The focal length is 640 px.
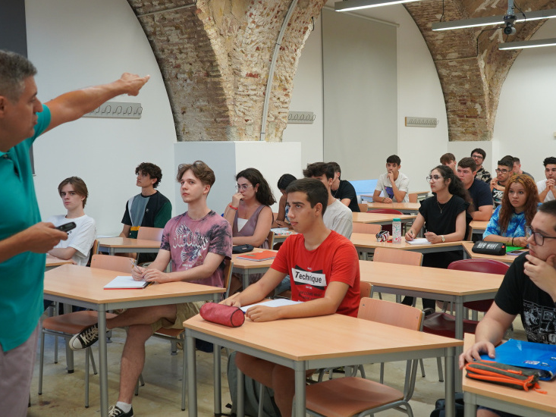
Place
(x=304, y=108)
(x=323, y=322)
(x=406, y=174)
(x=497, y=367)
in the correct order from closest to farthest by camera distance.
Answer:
(x=497, y=367) < (x=323, y=322) < (x=304, y=108) < (x=406, y=174)

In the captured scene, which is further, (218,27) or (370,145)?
(370,145)

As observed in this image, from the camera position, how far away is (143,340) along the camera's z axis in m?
3.93

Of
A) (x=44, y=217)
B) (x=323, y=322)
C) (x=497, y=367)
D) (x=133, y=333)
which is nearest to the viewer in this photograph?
(x=497, y=367)

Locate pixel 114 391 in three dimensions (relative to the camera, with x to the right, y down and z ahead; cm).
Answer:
(-108, 121, 429)

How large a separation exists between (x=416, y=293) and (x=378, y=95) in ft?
26.9

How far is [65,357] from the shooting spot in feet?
16.6

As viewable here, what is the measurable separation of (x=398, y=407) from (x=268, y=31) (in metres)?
6.22

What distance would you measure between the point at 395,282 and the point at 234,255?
4.96 feet

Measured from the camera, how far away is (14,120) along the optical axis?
68.5 inches

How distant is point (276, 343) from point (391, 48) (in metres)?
9.97

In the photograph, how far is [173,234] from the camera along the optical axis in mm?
4239

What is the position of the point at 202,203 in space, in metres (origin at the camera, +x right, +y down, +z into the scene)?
(-0.49, -0.03, 4.18)

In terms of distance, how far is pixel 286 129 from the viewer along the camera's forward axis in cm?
967

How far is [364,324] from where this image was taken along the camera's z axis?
2.96 meters

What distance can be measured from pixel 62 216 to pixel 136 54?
3.39m

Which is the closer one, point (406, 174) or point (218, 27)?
point (218, 27)

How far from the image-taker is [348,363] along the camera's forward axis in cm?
255

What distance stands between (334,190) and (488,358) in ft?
18.4

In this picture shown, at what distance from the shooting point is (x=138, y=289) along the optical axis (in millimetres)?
3735

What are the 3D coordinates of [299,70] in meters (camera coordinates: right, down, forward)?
(0.33, -2.14, 9.88)

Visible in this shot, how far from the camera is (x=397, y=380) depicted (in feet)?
14.2
